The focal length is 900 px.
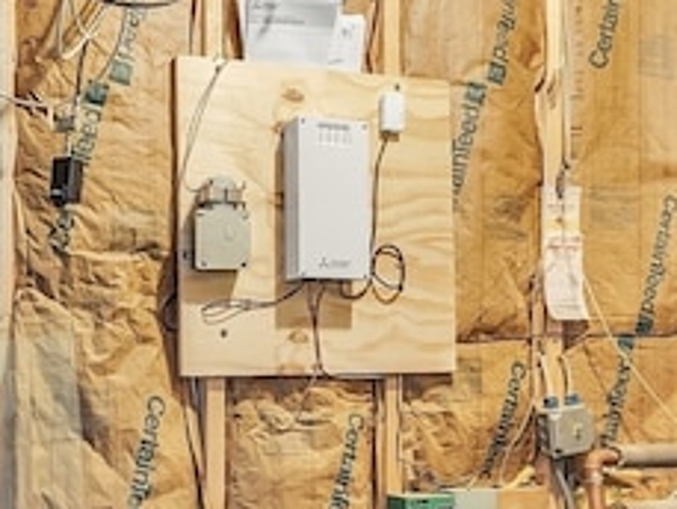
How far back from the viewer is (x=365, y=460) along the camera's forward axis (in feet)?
6.89

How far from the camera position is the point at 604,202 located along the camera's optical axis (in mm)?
2496

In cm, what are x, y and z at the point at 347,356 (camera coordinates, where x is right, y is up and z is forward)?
(1, -23, 207)

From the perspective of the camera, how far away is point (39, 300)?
1.77 m

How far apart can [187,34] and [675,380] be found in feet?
4.93

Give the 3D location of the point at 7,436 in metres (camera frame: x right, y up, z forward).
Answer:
(-0.66, -0.36, 1.69)

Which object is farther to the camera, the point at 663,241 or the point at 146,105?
the point at 663,241

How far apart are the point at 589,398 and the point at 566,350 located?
0.13 meters

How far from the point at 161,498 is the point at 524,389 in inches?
38.3

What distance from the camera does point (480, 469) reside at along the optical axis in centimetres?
225

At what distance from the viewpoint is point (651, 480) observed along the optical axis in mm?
2445

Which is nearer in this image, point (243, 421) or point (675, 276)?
point (243, 421)

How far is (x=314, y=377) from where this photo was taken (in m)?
2.06

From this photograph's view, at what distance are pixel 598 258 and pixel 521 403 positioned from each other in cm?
41

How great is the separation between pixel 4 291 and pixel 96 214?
255 mm

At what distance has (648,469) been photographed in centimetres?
233

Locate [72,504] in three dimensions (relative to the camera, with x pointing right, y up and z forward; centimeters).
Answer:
(-53, -50, 171)

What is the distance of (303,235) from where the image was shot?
1.98 m

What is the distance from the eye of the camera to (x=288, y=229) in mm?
2019

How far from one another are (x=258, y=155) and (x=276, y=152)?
4 cm

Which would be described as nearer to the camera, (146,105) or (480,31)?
(146,105)
